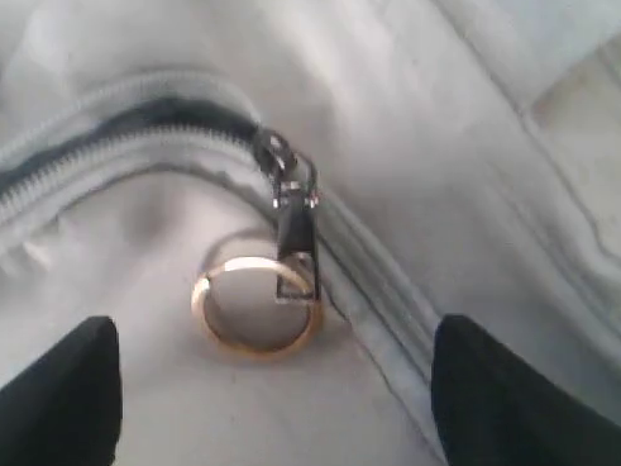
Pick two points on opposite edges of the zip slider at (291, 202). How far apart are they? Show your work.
Real size ≈ 4.0 cm
Endpoints: (281, 137), (307, 303)
Size in the image = sqrt((307 - 281)^2 + (303 - 137)^2) = 168 px
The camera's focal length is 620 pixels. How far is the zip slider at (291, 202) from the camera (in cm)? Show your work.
Depth = focal length * real size / size in the image = 620 * 4.0 / 168 = 14.8 cm
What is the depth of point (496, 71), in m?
0.138
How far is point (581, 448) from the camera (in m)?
0.074
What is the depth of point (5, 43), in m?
0.170
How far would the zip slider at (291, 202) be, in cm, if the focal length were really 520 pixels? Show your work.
Depth = focal length * real size / size in the image = 520 * 4.0 / 168 = 12.4 cm
